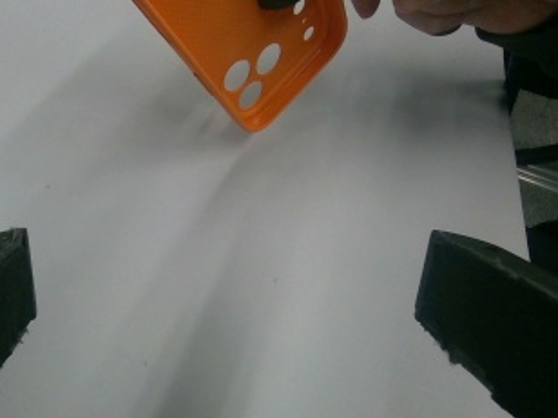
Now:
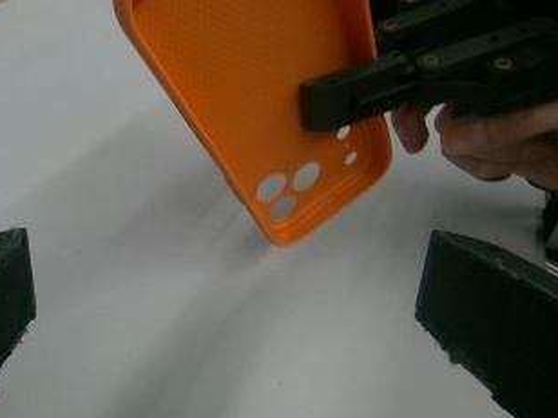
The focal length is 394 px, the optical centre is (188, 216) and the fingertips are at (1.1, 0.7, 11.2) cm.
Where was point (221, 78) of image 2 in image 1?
out of view
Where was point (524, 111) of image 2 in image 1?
out of view
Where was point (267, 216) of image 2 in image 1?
[236, 105]
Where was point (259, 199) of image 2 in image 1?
[228, 89]
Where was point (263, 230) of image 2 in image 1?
[235, 119]
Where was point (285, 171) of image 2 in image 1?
[248, 56]
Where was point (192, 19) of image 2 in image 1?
out of view
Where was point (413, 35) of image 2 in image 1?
out of view
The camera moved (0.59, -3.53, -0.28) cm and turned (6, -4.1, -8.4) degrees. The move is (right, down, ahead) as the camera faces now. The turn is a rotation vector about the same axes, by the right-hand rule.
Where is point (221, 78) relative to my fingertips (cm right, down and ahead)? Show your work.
Match in image 1: out of view, so can't triangulate
Depth ≈ 13.7 cm
Right of the camera = (x - centre x) · depth / focal length = (221 - 188) · 13.7 / 394 = 1.1 cm
Down from the camera = (y - centre y) · depth / focal length = (78 - 216) · 13.7 / 394 = -4.8 cm
Offset = (right, down, depth) - fingertips = (1.1, -4.8, 13.7) - (1.1, 0.7, 11.2) = (0.0, -5.5, 2.5) cm
Would the fingertips close on that exact spot? no
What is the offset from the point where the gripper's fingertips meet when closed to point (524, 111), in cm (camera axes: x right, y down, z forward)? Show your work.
Match in image 1: out of view, so can't triangulate
Depth ≈ 14.3 cm
Right of the camera ≈ 12.4 cm
Down from the camera ≈ -3.9 cm
Offset = (right, down, depth) - fingertips = (12.4, -3.9, 14.3) - (1.1, 0.7, 11.2) = (11.3, -4.6, 3.1) cm
Would the fingertips close on that exact spot? no
